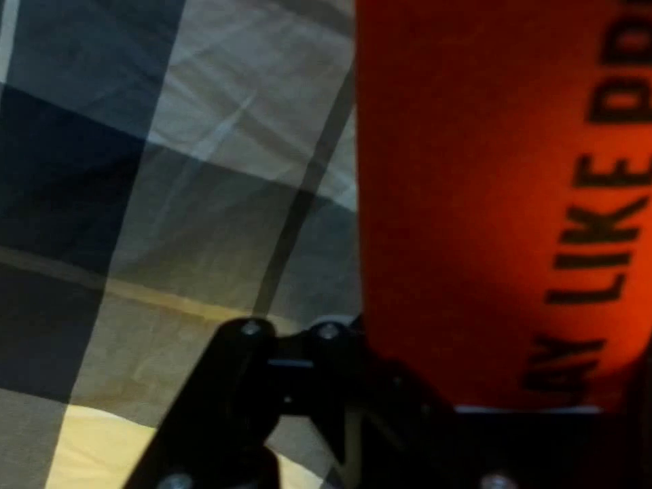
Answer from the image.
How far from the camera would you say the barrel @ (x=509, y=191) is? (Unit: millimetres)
80 millimetres
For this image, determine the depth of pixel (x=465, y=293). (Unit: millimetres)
92 millimetres
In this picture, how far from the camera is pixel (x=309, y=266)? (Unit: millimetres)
263 millimetres
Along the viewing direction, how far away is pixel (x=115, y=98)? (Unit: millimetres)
228 millimetres
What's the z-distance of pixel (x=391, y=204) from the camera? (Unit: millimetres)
89 millimetres
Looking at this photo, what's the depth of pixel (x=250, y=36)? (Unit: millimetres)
220 millimetres
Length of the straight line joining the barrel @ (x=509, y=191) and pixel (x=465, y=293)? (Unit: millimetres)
22 millimetres
